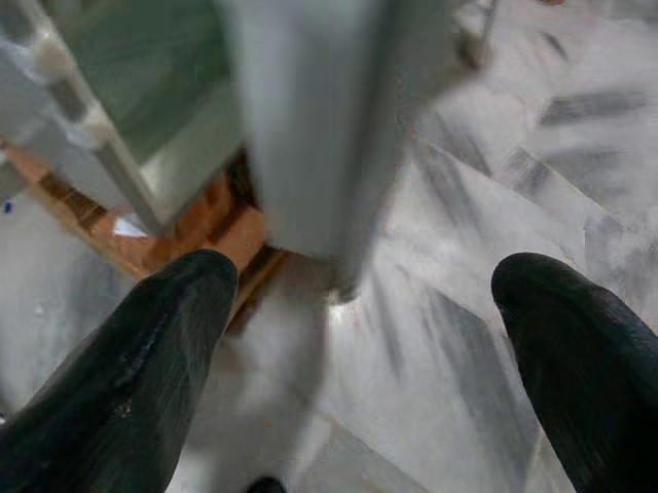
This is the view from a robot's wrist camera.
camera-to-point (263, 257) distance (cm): 75.0
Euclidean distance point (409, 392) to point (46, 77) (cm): 66.7
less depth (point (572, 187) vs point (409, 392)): point (409, 392)
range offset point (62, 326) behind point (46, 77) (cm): 43.6
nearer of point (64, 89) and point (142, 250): point (64, 89)
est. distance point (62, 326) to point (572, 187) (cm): 107.2
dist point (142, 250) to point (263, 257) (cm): 21.5
